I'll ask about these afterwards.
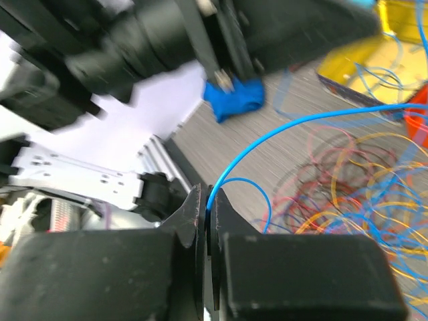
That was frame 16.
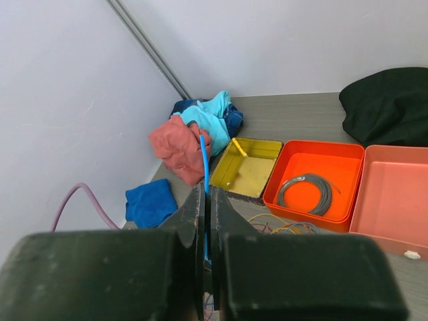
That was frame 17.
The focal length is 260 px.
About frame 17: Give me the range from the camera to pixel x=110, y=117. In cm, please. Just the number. 86.6
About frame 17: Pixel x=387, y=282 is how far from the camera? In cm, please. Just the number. 3.1
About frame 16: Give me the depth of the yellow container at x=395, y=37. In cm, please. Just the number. 46.8
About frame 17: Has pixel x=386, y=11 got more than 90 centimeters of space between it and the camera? No
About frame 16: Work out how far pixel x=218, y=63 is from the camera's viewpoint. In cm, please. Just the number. 16.0
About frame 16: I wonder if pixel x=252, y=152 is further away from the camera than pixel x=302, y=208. Yes
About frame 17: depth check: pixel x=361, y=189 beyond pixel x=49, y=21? No
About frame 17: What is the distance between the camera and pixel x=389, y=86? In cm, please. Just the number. 58.5
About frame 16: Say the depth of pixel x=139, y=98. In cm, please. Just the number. 73.6
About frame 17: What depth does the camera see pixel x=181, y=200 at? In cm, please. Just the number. 80.2
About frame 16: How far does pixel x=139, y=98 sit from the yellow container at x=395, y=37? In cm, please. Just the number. 60.1
